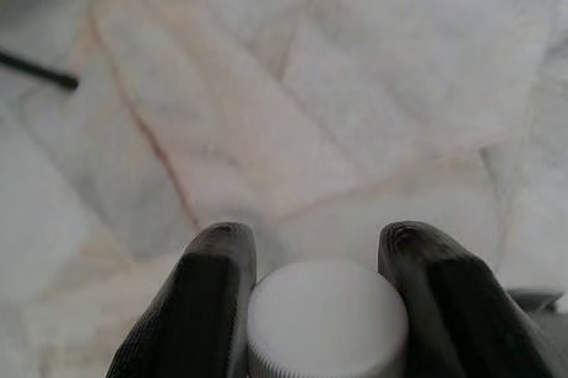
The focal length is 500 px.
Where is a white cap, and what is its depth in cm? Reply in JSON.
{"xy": [326, 339], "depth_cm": 7.7}
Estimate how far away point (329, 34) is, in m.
0.685
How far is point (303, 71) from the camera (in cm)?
68.0
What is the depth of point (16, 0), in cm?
83.3
